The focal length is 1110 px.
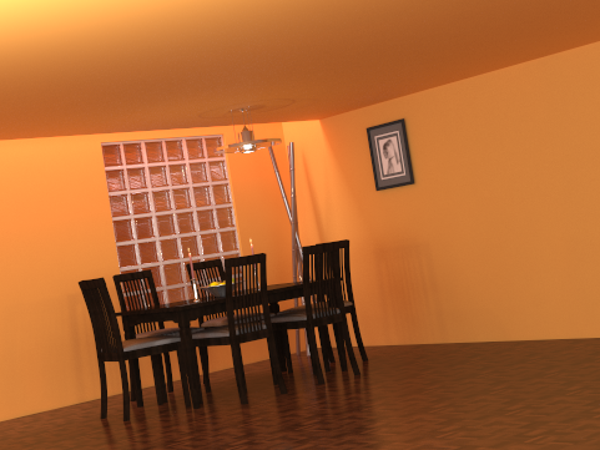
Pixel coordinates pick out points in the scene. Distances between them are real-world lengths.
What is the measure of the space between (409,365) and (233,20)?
3070mm

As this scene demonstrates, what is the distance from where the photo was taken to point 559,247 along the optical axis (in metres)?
6.88

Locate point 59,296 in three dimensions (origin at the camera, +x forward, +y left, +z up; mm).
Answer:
(7195, 1586, -469)

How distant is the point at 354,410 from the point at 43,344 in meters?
2.62

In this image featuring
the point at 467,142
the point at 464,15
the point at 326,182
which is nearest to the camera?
the point at 464,15

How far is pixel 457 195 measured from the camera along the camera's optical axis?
24.4ft

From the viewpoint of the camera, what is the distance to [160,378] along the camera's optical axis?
259 inches

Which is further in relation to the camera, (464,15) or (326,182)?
(326,182)

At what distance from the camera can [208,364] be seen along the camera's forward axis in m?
7.93

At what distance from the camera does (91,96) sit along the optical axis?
217 inches

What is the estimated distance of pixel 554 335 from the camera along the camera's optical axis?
22.9 feet

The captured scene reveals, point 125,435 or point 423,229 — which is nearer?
point 125,435

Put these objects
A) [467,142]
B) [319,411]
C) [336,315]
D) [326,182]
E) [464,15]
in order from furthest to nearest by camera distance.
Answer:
[326,182] > [467,142] > [336,315] > [319,411] > [464,15]

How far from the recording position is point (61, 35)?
158 inches

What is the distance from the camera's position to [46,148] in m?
7.25

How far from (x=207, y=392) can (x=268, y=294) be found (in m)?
0.77

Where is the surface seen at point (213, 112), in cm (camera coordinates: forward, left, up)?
(692, 54, 71)

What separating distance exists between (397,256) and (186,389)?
222 centimetres

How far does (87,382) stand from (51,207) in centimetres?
118

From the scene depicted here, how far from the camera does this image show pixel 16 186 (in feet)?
23.2

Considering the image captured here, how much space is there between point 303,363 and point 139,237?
144 cm

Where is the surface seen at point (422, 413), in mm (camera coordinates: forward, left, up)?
(4964, -536, -832)
